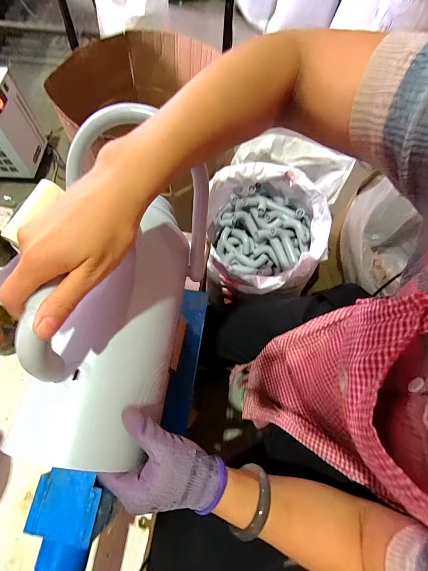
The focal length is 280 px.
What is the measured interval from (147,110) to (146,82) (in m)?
1.251

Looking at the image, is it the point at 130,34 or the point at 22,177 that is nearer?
the point at 130,34

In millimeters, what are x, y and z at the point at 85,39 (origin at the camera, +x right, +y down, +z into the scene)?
(-815, -1518, 1671)

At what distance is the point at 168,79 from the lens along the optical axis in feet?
4.085

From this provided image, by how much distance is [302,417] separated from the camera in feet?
1.621

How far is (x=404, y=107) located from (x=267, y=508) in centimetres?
38.8

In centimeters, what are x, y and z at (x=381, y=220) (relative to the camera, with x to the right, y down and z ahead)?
(45.5, -17.7, 81.0)

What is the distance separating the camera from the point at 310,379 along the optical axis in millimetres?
495

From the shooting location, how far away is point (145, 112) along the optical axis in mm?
316

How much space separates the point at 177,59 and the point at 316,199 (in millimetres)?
910

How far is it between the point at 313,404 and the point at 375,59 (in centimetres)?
44.5

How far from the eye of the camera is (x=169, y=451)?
0.823 ft

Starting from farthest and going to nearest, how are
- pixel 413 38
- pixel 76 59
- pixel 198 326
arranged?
pixel 76 59 > pixel 198 326 > pixel 413 38

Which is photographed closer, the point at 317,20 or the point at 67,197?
the point at 67,197

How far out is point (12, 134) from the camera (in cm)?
131.6

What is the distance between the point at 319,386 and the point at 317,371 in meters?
0.026

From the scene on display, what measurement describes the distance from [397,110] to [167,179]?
0.184m

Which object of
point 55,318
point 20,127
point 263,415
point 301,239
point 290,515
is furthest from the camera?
point 20,127

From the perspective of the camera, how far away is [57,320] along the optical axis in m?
0.192

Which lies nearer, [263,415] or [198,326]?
[198,326]

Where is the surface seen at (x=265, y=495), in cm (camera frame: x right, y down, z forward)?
(5.3, 23.1, 30.2)

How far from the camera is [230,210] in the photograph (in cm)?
97.4

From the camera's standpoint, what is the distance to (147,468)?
0.798 feet
